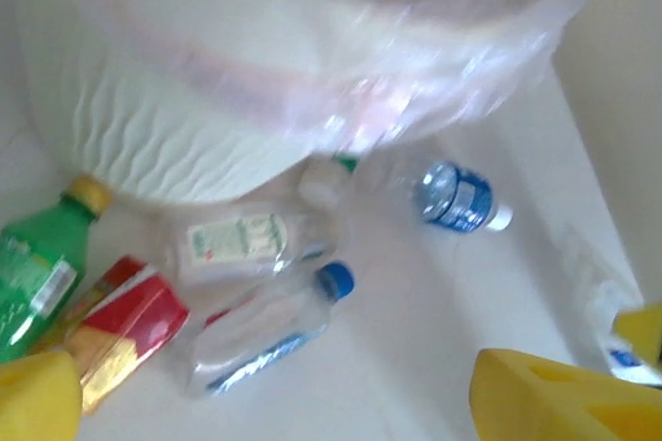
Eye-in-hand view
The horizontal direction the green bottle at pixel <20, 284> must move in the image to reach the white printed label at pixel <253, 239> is right.
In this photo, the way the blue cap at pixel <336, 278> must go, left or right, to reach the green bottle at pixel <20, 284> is left.
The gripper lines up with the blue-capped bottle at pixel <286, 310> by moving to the right.
